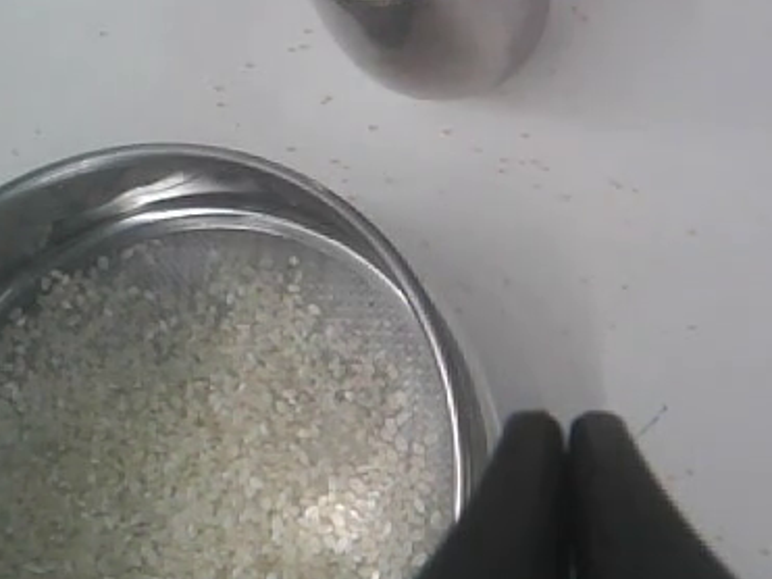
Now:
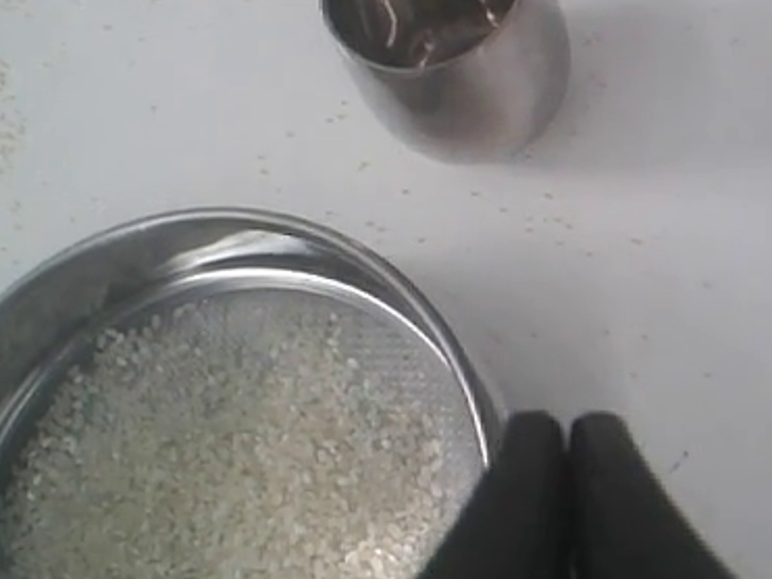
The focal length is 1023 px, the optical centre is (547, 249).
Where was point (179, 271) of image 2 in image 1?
[129, 210]
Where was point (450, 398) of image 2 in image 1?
[417, 349]
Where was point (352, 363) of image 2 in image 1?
[314, 309]
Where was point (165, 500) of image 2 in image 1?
[113, 451]
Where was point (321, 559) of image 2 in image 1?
[279, 514]
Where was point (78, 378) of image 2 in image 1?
[20, 320]
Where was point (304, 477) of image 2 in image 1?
[262, 429]
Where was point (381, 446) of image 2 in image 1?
[344, 398]
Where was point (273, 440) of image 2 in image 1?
[229, 389]
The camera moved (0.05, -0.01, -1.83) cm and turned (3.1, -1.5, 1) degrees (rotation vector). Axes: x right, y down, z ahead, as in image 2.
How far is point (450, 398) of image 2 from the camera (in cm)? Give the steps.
In image 1: (417, 349)
Lens distortion: small
Corrected for the turn = (417, 349) rotated by (-3.1, 1.5, -1) degrees = (446, 407)
Parallax in y = 407 - 398 = 9 px, too small to triangulate
Depth ≈ 33.4 cm
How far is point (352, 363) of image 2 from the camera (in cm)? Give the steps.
In image 1: (314, 309)
Lens distortion: small
Corrected for the turn = (314, 309) rotated by (-3.1, 1.5, -1) degrees = (343, 368)
Parallax in x = 343 - 352 = -9 px, too small to triangulate
Depth ≈ 34.4 cm
